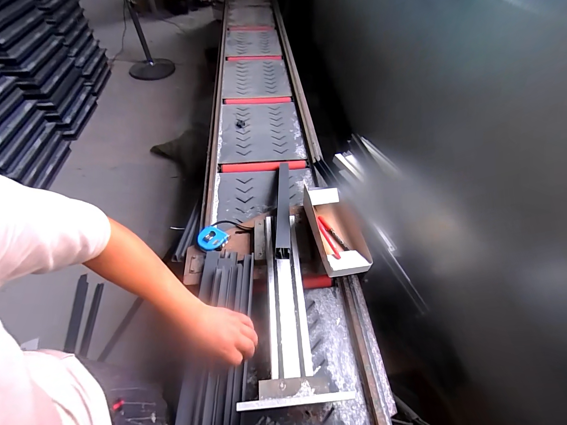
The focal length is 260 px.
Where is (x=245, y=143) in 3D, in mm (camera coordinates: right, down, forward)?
(-151, -270, 1034)

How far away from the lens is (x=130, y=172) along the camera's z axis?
1.949 meters

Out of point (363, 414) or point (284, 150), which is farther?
point (284, 150)

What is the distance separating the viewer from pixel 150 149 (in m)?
1.933

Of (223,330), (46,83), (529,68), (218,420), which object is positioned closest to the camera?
(223,330)

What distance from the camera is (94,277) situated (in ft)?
4.411

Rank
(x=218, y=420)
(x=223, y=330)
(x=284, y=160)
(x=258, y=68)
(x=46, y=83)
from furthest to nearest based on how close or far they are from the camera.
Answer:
(x=46, y=83) → (x=258, y=68) → (x=284, y=160) → (x=218, y=420) → (x=223, y=330)

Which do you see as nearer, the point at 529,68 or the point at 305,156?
the point at 305,156

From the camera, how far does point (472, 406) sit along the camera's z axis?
74.1 centimetres

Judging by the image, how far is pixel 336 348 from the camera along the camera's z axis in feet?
1.953

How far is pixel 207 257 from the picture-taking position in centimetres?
64.6

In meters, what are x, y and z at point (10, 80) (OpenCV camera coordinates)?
(-1.681, -0.813, 1.620)

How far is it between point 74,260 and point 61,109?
230.4 cm

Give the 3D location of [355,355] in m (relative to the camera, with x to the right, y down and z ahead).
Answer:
(0.160, 0.320, 0.588)

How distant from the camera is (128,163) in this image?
1.988m

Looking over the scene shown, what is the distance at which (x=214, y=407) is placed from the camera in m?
0.538

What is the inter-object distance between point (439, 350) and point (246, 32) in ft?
6.417

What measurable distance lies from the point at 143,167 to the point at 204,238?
1.590 meters

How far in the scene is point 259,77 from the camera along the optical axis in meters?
1.353

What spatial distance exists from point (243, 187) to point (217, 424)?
62.1 centimetres

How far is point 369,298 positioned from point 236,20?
2105 mm

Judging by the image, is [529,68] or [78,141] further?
[78,141]

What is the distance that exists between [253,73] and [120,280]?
1.280 meters
